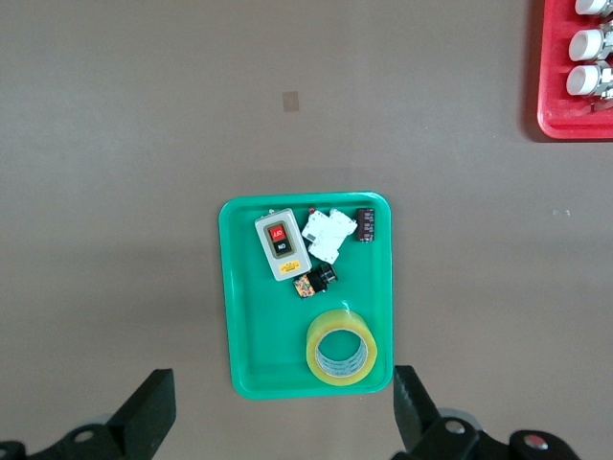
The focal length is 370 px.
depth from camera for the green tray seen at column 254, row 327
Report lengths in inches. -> 24.3 inches
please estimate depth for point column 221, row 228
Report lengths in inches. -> 22.4 inches
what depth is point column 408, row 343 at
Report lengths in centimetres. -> 63.4 centimetres
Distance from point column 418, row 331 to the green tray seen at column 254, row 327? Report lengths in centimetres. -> 27.7 centimetres
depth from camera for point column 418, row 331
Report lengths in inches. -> 24.8 inches
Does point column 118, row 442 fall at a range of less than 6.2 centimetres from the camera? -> no
